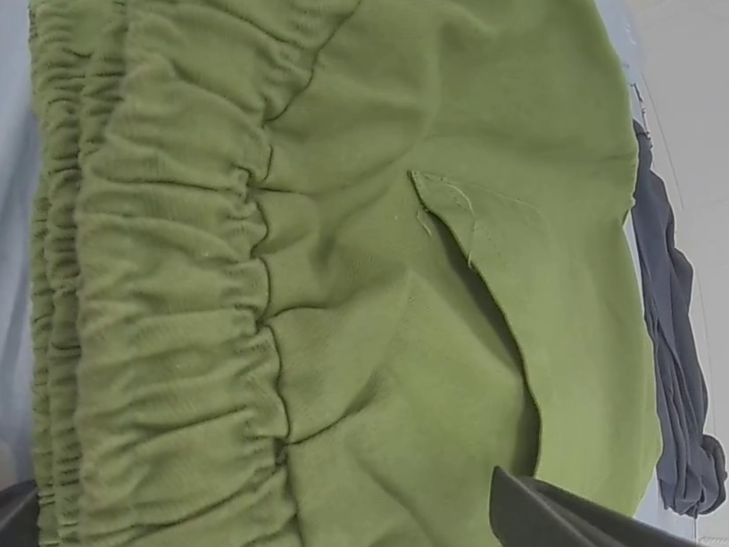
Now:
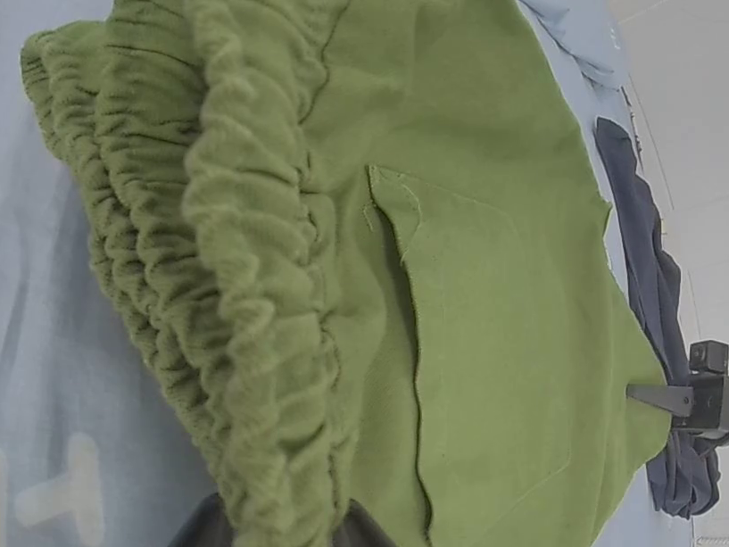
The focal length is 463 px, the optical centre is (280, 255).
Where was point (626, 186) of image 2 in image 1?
[641, 181]
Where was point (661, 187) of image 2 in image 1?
[672, 183]
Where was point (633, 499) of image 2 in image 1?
[648, 500]
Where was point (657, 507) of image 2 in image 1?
[665, 505]
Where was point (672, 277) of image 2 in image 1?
[684, 275]
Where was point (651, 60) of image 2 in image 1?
[664, 56]
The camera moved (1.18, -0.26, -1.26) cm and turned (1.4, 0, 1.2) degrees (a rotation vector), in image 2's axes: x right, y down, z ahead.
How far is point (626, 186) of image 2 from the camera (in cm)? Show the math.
In image 1: (641, 181)
Lens distortion: too large to triangulate
Depth by eye ≈ 52.1 cm
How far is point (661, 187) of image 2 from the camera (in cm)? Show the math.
In image 1: (672, 183)
Lens distortion: too large to triangulate
Depth by eye ≈ 85.1 cm
